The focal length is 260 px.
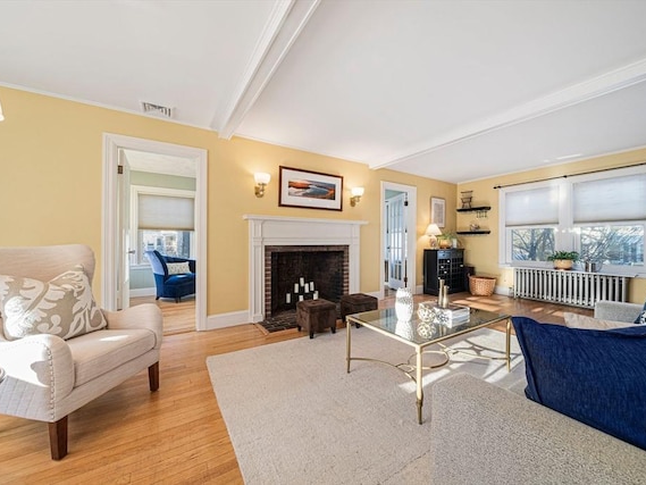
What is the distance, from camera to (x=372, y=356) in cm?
241

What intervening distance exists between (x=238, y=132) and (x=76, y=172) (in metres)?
1.70

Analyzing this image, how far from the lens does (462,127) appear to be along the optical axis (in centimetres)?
314

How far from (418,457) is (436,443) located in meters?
0.64

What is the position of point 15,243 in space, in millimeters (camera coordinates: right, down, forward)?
(-2776, 10, 2400)

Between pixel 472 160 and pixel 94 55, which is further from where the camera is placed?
pixel 472 160

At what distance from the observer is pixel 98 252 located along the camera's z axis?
269 centimetres

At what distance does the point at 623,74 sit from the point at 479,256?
398 centimetres

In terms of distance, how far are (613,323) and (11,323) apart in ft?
11.2

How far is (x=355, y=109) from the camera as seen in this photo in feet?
9.07

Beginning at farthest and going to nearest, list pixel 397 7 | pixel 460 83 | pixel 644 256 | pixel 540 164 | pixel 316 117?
pixel 540 164
pixel 644 256
pixel 316 117
pixel 460 83
pixel 397 7

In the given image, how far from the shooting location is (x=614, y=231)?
397cm

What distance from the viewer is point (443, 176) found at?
17.7 feet

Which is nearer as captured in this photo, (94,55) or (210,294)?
(94,55)

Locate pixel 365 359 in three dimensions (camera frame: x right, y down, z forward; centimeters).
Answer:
(35, 98, 218)

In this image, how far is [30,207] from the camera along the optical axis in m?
2.45

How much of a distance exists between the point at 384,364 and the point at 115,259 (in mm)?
2883

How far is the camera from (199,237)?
3151 mm

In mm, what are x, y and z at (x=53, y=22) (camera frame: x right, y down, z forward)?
(-1741, -1428, 1719)

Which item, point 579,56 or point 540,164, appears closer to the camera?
point 579,56

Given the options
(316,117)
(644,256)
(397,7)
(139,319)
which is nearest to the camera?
(397,7)

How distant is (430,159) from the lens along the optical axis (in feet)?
14.1

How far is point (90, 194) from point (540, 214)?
21.7ft
